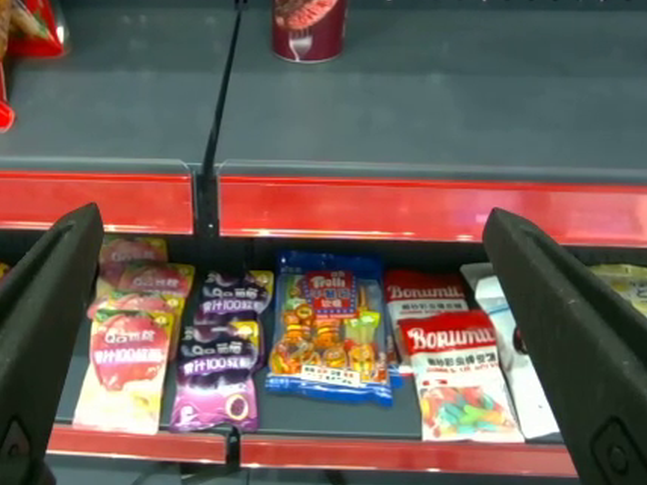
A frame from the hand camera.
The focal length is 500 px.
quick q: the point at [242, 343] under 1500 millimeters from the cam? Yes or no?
Yes.

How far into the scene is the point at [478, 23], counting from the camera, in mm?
522 millimeters.

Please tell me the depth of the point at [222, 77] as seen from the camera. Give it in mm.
415 millimeters.

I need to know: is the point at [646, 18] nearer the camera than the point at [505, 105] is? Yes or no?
No.

